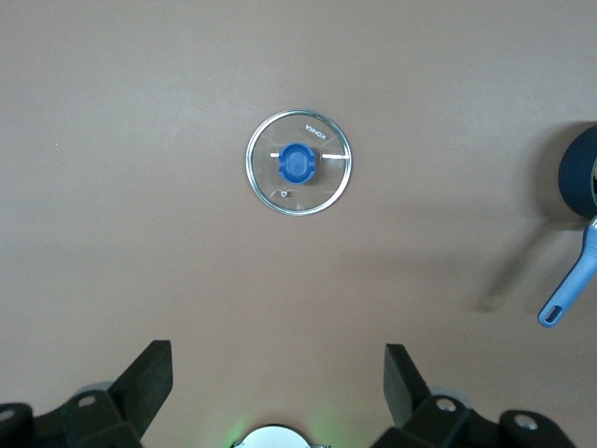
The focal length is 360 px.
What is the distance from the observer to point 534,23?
0.54m

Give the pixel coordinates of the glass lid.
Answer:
(299, 163)

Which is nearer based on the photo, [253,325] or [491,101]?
[491,101]

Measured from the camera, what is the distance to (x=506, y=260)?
0.61m

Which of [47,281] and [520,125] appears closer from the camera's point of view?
[520,125]

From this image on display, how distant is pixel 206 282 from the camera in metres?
0.65

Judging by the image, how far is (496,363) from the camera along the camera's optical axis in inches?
25.73

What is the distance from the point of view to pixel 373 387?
0.68 metres

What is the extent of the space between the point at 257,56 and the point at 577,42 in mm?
489

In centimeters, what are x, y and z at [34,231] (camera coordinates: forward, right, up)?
(64.9, -48.4, -0.7)

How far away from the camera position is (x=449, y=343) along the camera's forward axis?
651 mm

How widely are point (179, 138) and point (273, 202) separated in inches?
7.46

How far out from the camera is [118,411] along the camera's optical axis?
11.1 cm

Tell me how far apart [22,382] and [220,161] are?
1.968 ft

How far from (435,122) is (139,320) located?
0.63 meters

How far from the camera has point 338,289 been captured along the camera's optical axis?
0.64 metres

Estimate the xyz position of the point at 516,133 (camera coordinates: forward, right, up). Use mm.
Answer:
(574, 344, 151)

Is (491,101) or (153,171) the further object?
(153,171)
